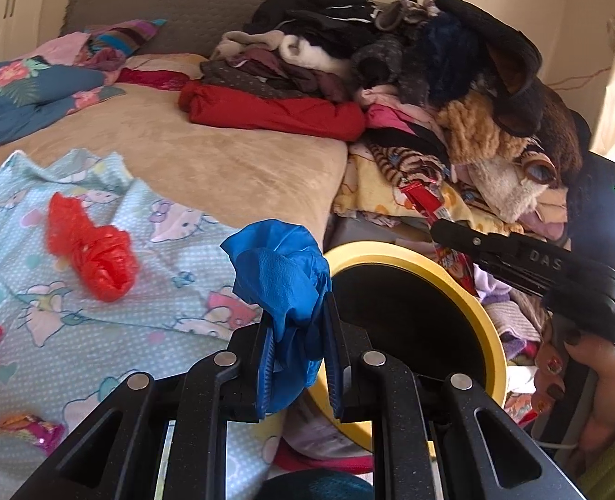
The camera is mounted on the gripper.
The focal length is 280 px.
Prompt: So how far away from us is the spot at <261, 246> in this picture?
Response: Approx. 4.7 in

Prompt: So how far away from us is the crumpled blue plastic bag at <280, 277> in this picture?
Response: Approx. 3.9 in

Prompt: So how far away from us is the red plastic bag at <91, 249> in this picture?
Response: Approx. 8.3 in

